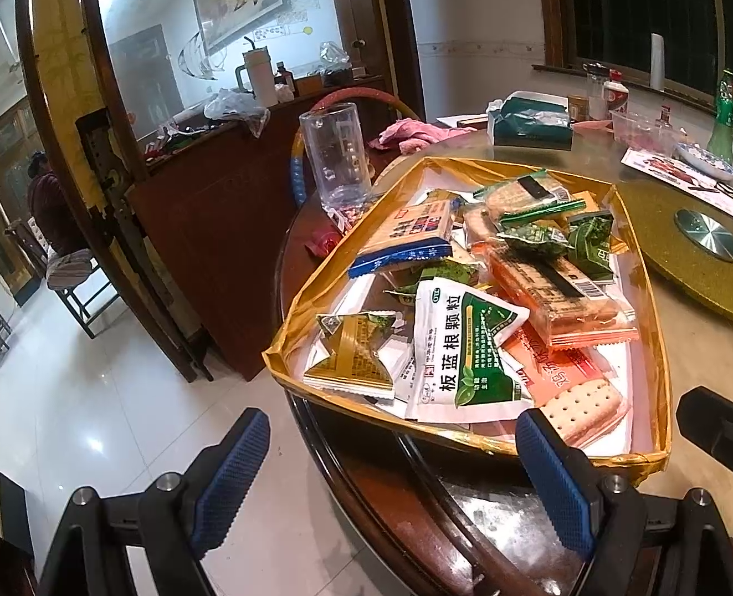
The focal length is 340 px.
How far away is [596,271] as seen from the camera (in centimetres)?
19.6

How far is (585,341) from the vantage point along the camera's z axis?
0.513 feet

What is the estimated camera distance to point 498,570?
133 millimetres

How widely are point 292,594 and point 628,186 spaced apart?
1159 mm

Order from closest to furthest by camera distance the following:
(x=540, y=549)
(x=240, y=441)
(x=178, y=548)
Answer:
1. (x=178, y=548)
2. (x=240, y=441)
3. (x=540, y=549)

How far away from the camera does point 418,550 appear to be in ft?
0.513

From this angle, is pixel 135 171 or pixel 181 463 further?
pixel 181 463

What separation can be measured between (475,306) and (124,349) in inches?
77.31

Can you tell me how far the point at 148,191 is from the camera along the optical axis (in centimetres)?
88.6

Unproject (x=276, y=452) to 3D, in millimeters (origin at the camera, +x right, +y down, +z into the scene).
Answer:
(-299, 490, 992)

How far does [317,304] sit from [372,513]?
143 millimetres

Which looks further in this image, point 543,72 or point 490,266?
point 543,72

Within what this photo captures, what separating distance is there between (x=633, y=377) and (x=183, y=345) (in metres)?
1.337

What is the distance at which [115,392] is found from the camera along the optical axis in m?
1.301

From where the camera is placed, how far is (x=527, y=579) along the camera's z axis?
0.123 m

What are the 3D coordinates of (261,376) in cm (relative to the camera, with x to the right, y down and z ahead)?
(-40.6, 29.4, 124.6)

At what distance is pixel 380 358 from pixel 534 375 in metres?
0.093

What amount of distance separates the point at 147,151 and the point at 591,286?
48.88 inches

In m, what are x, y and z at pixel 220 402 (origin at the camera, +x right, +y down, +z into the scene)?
(-0.566, 0.387, 1.179)

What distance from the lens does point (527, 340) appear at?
0.184 meters

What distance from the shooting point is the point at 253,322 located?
4.145 ft

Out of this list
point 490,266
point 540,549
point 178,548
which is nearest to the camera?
point 178,548

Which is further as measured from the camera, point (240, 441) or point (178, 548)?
point (240, 441)
